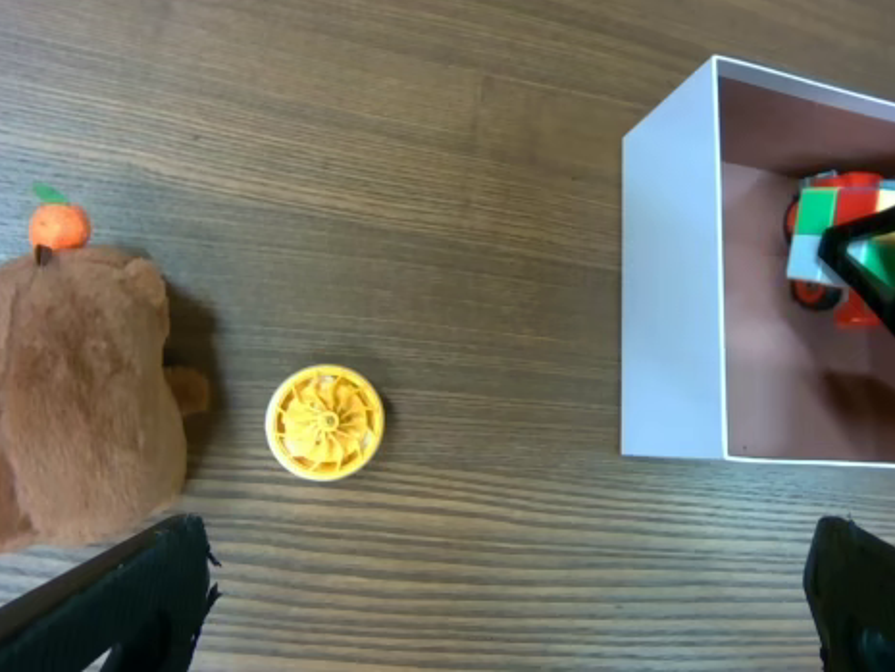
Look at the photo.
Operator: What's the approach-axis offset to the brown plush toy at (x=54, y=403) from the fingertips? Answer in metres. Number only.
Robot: 0.095
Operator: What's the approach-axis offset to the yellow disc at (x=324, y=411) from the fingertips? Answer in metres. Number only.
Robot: 0.159
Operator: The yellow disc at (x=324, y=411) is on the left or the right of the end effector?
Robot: left
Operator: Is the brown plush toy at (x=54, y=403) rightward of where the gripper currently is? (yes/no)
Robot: No
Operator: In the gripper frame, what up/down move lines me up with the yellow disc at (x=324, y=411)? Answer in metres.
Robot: 0.082 down
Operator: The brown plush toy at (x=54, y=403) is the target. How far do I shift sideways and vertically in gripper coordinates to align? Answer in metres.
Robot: 0.145 left, 0.037 down
